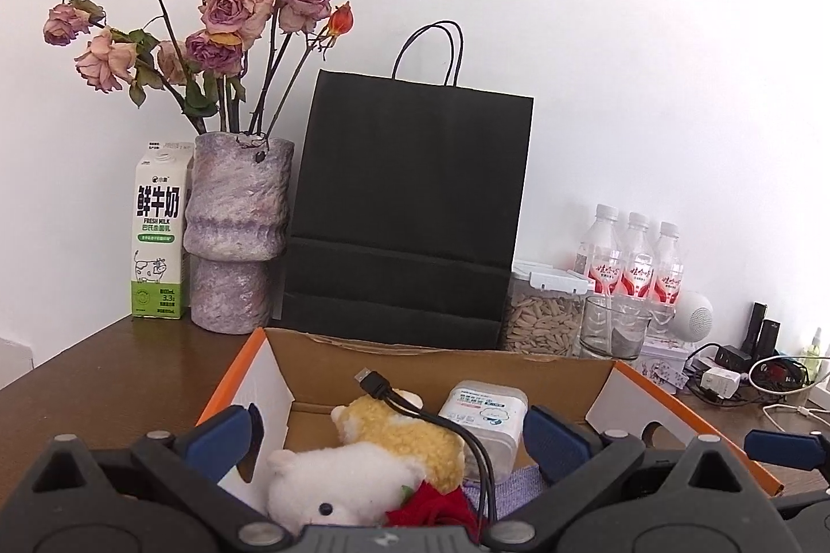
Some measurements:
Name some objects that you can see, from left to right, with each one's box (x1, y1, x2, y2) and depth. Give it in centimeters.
1. milk carton: [131, 142, 194, 318], 49.7 cm
2. marbled stone vase: [184, 132, 294, 334], 45.4 cm
3. cardboard box: [198, 329, 782, 511], 34.5 cm
4. white plush toy: [267, 442, 425, 535], 20.4 cm
5. black paper bag: [281, 71, 532, 349], 47.1 cm
6. yellow plush toy: [331, 391, 465, 494], 23.0 cm
7. red fabric rose: [387, 481, 480, 541], 20.3 cm
8. white plastic container: [439, 380, 528, 483], 29.6 cm
9. white plastic container: [501, 260, 594, 356], 49.4 cm
10. clear water bottle: [574, 204, 622, 295], 53.6 cm
11. clear water bottle: [615, 212, 654, 301], 54.2 cm
12. cardboard box: [633, 336, 696, 395], 47.6 cm
13. clear water bottle: [649, 222, 684, 333], 54.3 cm
14. white round speaker: [668, 290, 713, 342], 54.1 cm

